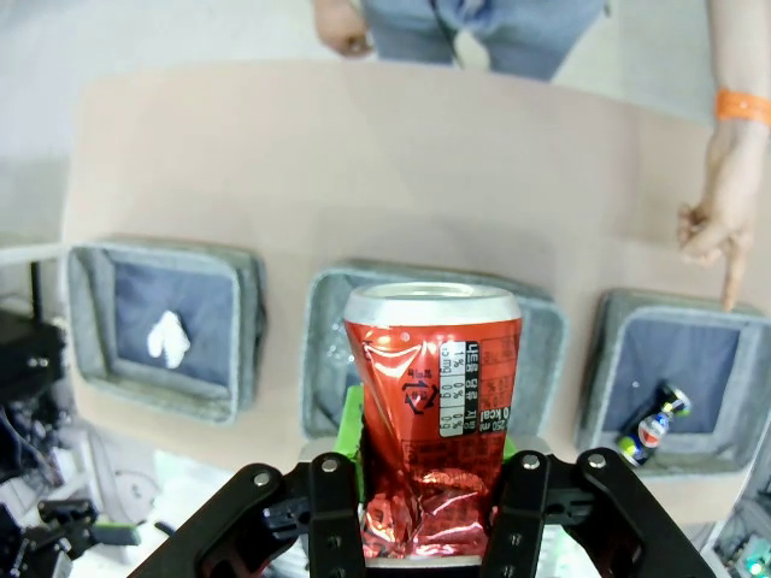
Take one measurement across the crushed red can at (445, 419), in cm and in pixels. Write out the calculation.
Physical span: about 3.8 cm
Endpoints: (365, 421), (508, 418)
Span in the image = sqrt((508 - 365)^2 + (421 - 418)^2) = 143 px
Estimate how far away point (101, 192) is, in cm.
58.2
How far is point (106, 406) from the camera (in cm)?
64.8
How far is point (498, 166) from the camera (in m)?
0.502
